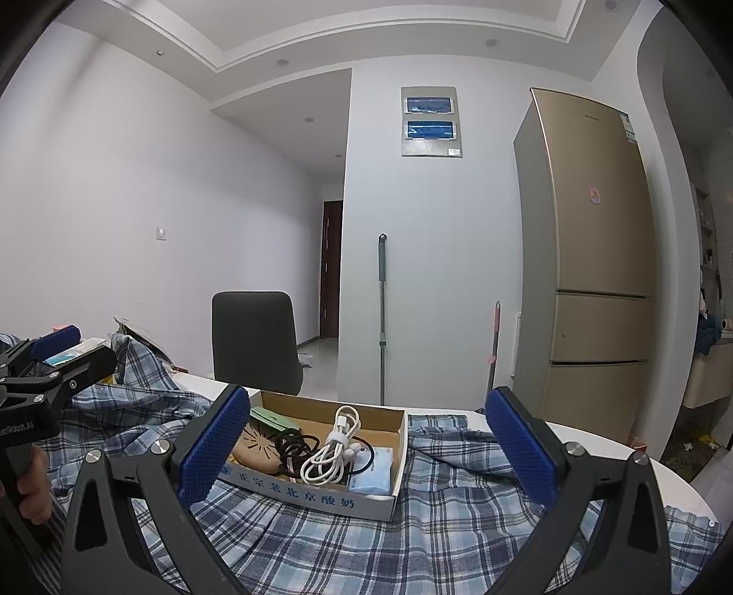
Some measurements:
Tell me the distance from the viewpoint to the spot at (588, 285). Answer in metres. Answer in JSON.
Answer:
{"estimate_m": 0.75}
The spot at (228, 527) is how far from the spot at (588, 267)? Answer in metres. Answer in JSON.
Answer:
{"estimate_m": 1.11}
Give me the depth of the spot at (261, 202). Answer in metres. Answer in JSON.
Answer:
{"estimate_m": 2.71}
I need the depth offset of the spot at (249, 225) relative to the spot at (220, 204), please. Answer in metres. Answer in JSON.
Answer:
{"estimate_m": 0.46}
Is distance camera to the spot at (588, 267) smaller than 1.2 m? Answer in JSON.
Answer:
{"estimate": true}
